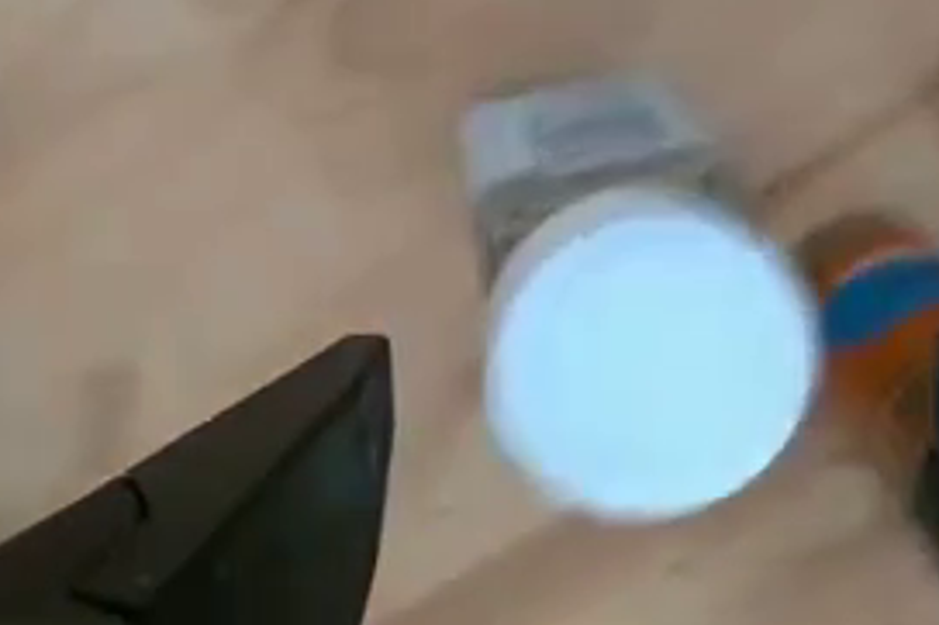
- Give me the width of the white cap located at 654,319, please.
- 4.5 centimeters
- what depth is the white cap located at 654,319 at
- 14.9 centimeters
